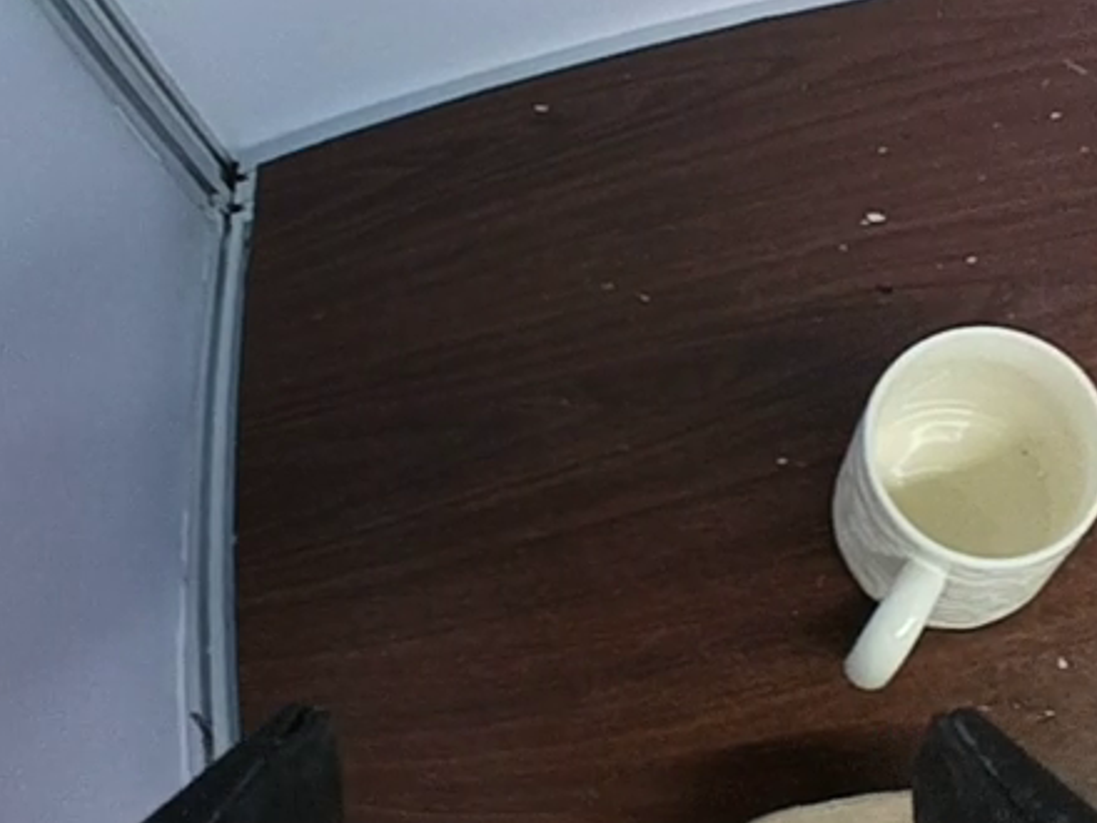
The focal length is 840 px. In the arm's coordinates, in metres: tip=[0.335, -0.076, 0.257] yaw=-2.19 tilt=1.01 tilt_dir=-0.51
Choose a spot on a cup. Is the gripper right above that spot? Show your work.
Cup: pixel (978, 465)
Where the gripper would land: (731, 792)
Error right in the image ≈ 0.113 m
Error up in the image ≈ 0.126 m
Image right, in the arm's axes = (cos(yaw), sin(yaw)) = (cos(-2.19), sin(-2.19)) = (-0.580, -0.814)
Image up, in the arm's axes = (-sin(yaw), cos(yaw)) = (0.814, -0.580)
Move = error right · image right + error up · image up = 0.113 · (-0.580, -0.814) + 0.126 · (0.814, -0.580) = (0.037, -0.165) m
Goal = tip + move = (0.335, -0.076) + (0.037, -0.165) = (0.372, -0.241) m
Distance to move = √(0.037² + (-0.165)²) = 0.169 m
Lined up (within 0.02 m)? 0.169 ≥ 0.02, so no
